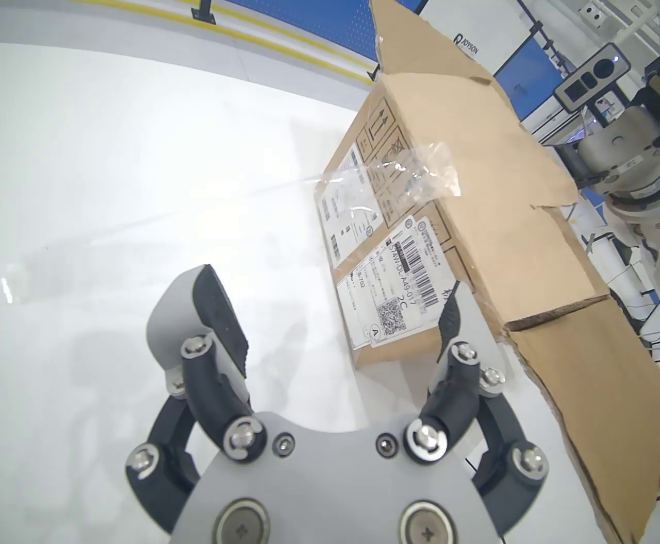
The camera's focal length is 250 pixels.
Operator: If I'm looking through this camera, how far away is the spot at 219,46?
[A] 778 mm [B] 1385 mm
Robot: B
Operator: How far off is the box at pixel 391,278 from whoever took this picture?
[A] 200 mm [B] 102 mm [C] 52 mm
Robot: A
Operator: Quick one: depth of the spot at 406,407?
[A] 374 mm [B] 178 mm [C] 123 mm [D] 258 mm
Robot: D
Operator: what is distance of the spot at 288,317 to the camera
[A] 246 mm [B] 76 mm [C] 113 mm [D] 167 mm
Robot: A
Operator: The spot at 294,155 is it farther from camera than the spot at 276,371?
[A] No [B] Yes
Robot: B
Operator: Need to know how much deeper the spot at 249,13 is than the spot at 114,201.
[A] 1305 mm [B] 753 mm [C] 434 mm
Robot: A
